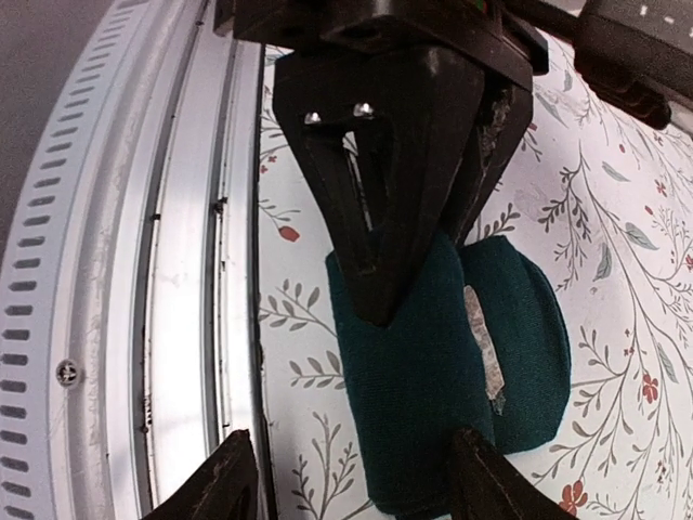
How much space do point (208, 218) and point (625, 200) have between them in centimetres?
23.3

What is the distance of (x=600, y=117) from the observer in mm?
211

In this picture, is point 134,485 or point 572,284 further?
point 572,284

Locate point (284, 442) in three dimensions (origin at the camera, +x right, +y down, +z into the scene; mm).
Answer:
(-22, 64, 116)

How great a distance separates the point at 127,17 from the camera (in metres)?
0.196

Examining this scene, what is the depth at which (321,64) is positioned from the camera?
0.309ft

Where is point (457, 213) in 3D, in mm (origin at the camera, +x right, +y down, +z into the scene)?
(31, -13, 103)

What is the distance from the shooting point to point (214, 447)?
113mm

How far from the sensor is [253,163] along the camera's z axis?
0.159 metres

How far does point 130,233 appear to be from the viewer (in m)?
0.138

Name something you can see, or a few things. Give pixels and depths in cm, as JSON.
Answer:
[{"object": "socks", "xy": [433, 367], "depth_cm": 9.8}]

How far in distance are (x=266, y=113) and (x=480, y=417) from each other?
0.161m

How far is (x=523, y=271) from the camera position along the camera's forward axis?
13.5 centimetres

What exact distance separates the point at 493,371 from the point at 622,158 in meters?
0.188

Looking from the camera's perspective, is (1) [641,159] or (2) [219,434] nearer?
(2) [219,434]

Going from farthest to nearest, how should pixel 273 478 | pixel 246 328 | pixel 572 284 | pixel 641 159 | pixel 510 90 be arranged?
pixel 641 159
pixel 572 284
pixel 246 328
pixel 273 478
pixel 510 90

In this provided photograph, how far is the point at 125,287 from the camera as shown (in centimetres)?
12.9

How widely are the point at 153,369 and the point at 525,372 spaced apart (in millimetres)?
137
